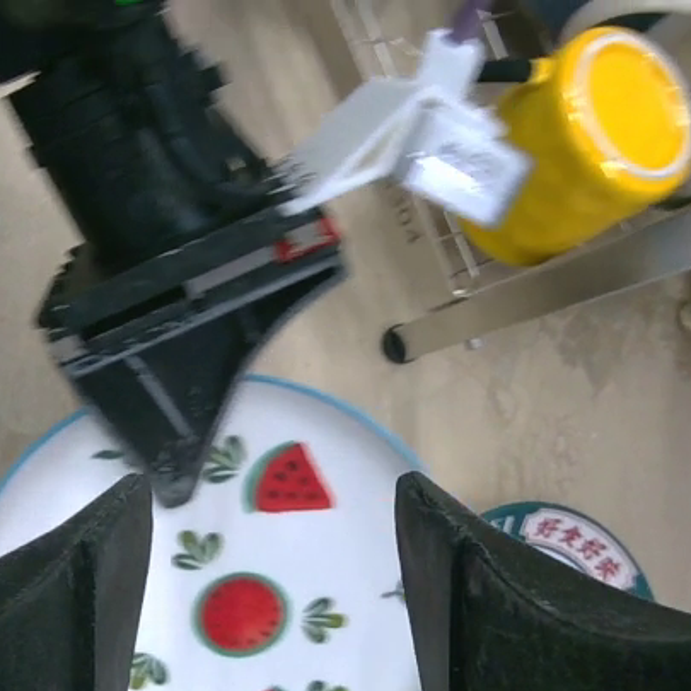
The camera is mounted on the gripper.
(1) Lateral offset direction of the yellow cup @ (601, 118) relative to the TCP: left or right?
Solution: right
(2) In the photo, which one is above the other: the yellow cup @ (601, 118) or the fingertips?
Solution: the yellow cup @ (601, 118)
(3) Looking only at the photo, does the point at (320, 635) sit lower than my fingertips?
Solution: yes
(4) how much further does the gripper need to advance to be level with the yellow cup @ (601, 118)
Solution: approximately 0.194 metres
